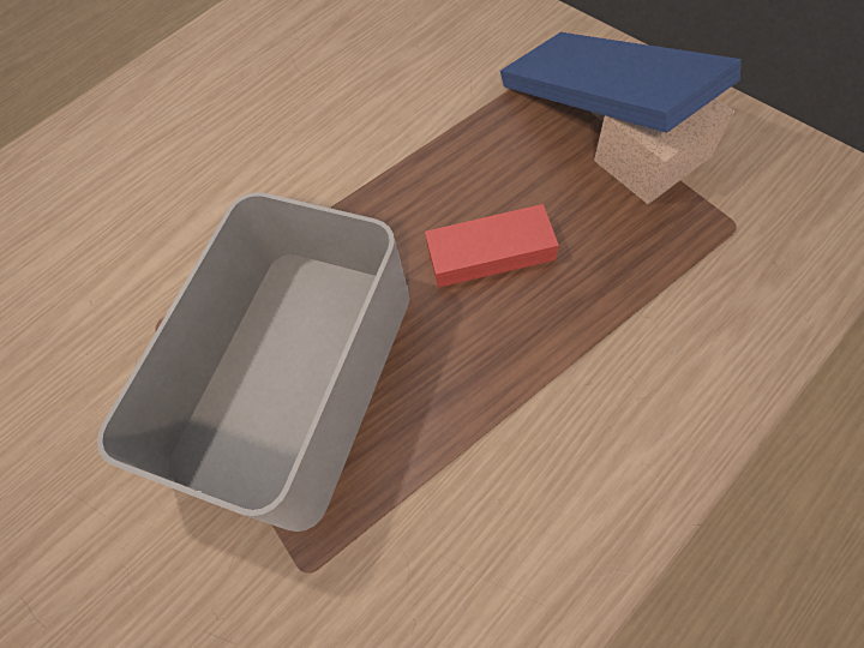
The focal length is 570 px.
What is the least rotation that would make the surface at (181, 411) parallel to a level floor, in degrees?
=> 90 deg
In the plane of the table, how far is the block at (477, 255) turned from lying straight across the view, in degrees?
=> 12 deg
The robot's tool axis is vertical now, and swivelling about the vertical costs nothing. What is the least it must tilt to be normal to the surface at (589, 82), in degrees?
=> 23 deg
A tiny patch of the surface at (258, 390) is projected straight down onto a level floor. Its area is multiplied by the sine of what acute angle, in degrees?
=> 90 deg
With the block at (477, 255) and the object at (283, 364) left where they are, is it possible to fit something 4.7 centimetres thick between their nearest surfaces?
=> no
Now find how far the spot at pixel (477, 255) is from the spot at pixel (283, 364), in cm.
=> 15.9 centimetres
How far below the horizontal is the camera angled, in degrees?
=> 64 deg
